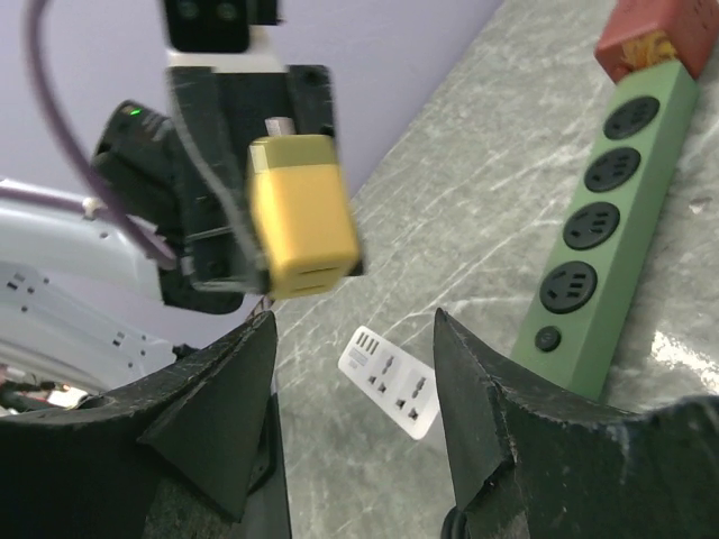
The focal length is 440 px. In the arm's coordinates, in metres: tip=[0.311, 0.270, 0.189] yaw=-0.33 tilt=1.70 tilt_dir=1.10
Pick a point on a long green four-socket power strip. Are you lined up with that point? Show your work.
Long green four-socket power strip: pixel (612, 202)
Where the gripper would land if lowered vertically: (352, 321)
Gap right in the image ≈ 0.080 m
Gap up in the image ≈ 0.137 m
Image right, in the arm's axes = (cos(yaw), sin(yaw)) = (cos(-0.33), sin(-0.33)) = (0.946, -0.324)
Image up, in the arm's axes = (-sin(yaw), cos(yaw)) = (0.324, 0.946)
Move = gap right × image right + gap up × image up = 0.080 × (0.946, -0.324) + 0.137 × (0.324, 0.946) = (0.120, 0.104) m
New position = tip + move = (0.311, 0.270) + (0.120, 0.104) = (0.431, 0.374) m
Distance to move = √(0.120² + 0.104²) = 0.159 m
Lined up (within 0.02 m)? 0.159 ≥ 0.02, so no
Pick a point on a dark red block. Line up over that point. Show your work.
Dark red block: pixel (657, 34)
Where the gripper would land if lowered vertically: (352, 321)
Gap right in the image ≈ 0.165 m
Gap up in the image ≈ 0.224 m
Image right, in the arm's axes = (cos(yaw), sin(yaw)) = (cos(-0.33), sin(-0.33)) = (0.946, -0.324)
Image up, in the arm's axes = (-sin(yaw), cos(yaw)) = (0.324, 0.946)
Move = gap right × image right + gap up × image up = 0.165 × (0.946, -0.324) + 0.224 × (0.324, 0.946) = (0.229, 0.158) m
New position = tip + move = (0.311, 0.270) + (0.229, 0.158) = (0.540, 0.428) m
Distance to move = √(0.229² + 0.158²) = 0.278 m
Already lined up (within 0.02 m)? 0.278 ≥ 0.02, so no
